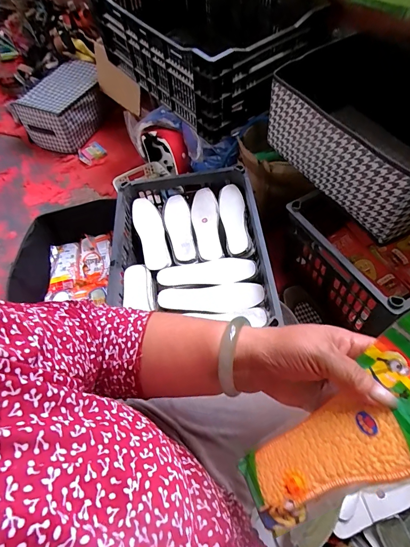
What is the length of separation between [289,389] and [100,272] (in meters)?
0.852

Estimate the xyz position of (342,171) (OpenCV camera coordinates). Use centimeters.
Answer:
(28.2, -20.8, 67.0)

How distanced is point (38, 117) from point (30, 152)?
256 mm

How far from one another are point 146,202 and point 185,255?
226mm

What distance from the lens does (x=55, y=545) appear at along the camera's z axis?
0.159 metres

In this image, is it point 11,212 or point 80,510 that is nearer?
point 80,510

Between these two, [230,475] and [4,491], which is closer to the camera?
[4,491]

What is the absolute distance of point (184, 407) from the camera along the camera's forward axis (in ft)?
1.327

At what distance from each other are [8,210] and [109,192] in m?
0.503

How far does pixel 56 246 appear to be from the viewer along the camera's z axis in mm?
1085

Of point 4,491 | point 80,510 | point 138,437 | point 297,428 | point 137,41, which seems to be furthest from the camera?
point 137,41

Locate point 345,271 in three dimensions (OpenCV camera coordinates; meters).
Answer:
(0.312, -0.005, 0.726)

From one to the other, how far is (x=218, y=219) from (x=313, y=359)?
64.3 cm

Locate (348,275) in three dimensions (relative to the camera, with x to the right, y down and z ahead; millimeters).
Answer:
(313, 5, 713)

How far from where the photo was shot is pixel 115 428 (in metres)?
0.239

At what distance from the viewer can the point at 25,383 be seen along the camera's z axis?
0.204 metres

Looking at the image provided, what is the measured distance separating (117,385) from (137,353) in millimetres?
41

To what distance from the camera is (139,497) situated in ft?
0.696

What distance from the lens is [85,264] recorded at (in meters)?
1.049

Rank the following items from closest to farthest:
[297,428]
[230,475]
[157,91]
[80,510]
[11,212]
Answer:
1. [80,510]
2. [297,428]
3. [230,475]
4. [157,91]
5. [11,212]

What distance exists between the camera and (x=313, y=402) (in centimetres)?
28.1

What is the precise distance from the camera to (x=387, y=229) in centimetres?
65.5

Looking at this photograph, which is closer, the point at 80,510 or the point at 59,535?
the point at 59,535
